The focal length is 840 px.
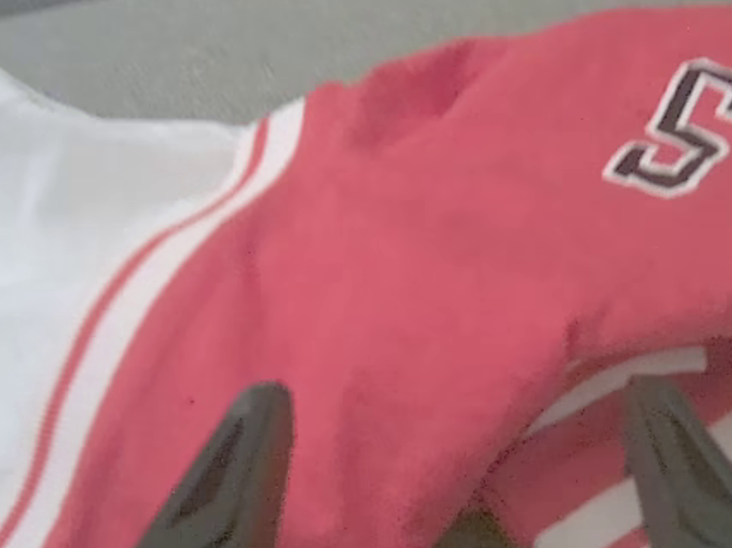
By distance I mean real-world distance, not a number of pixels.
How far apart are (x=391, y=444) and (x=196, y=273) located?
58 mm

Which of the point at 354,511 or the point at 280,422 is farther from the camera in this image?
the point at 354,511

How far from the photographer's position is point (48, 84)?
291mm

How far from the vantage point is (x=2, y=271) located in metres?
0.199

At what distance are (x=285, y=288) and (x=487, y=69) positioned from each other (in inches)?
3.92

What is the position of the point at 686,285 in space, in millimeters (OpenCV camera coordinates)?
(53, 2, 135)

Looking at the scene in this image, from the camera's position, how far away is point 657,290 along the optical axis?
0.441 ft

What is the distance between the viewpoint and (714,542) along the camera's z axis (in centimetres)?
7.4

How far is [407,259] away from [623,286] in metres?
0.038

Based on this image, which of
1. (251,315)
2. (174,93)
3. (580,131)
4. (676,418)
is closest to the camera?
(676,418)

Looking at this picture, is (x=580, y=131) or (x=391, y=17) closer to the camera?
(x=580, y=131)

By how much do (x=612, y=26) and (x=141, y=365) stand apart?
0.494 feet

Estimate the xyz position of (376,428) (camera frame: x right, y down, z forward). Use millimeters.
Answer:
(2, 24, 129)

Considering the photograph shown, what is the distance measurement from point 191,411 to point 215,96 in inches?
5.88

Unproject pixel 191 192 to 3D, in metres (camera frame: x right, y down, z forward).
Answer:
(-0.042, -0.019, 0.212)

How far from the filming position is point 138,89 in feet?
0.916

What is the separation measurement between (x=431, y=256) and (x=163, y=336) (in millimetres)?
50

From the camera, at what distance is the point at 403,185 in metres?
0.182

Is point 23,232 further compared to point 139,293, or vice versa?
point 23,232

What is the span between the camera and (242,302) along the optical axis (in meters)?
0.157

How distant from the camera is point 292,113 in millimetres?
225

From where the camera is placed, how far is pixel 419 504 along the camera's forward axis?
0.124 m

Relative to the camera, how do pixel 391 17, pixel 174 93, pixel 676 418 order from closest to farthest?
pixel 676 418 → pixel 174 93 → pixel 391 17
